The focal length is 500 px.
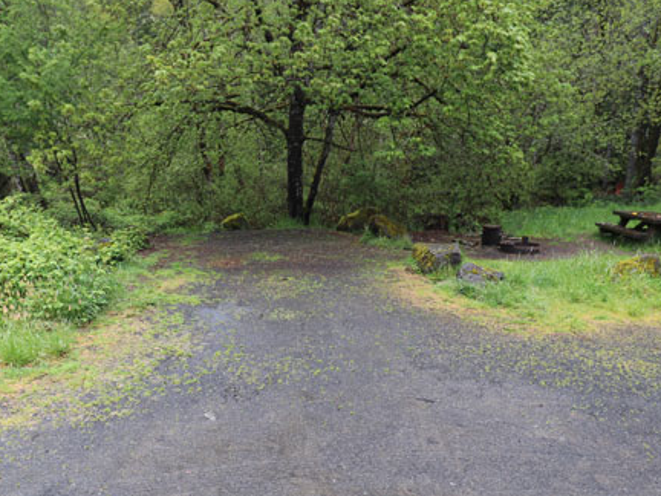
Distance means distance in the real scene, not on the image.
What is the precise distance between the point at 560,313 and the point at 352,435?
3353 millimetres

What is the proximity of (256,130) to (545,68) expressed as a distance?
281 inches

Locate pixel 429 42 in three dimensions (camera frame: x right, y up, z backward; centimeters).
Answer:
(142, 302, -781)

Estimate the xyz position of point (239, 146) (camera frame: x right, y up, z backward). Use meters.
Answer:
(-2.19, 2.37, -11.87)

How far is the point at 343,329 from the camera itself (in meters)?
4.85

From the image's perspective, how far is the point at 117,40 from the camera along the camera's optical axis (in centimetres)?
1009

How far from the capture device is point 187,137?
1018 centimetres

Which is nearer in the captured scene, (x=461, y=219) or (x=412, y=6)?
(x=412, y=6)

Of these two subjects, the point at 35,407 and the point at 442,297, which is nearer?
the point at 35,407

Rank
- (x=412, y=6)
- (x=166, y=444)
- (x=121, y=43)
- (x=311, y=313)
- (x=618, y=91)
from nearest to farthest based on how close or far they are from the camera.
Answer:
(x=166, y=444), (x=311, y=313), (x=412, y=6), (x=121, y=43), (x=618, y=91)

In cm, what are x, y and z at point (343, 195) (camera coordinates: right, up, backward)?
(26, 119, -1175)

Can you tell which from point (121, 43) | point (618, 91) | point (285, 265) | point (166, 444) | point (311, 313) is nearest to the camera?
point (166, 444)

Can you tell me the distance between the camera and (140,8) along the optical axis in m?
10.1

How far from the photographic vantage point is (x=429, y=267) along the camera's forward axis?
709 centimetres

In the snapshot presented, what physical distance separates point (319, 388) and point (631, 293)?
14.0 feet

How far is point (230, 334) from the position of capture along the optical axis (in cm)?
467

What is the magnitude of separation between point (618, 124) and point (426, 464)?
56.0 feet

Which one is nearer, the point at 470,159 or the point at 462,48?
the point at 462,48

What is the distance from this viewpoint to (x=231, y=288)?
20.7ft

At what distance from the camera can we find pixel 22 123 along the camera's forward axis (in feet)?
27.5

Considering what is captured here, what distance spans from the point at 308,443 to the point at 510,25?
632 cm

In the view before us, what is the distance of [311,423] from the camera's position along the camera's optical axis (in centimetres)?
313

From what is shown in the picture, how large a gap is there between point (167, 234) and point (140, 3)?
177 inches
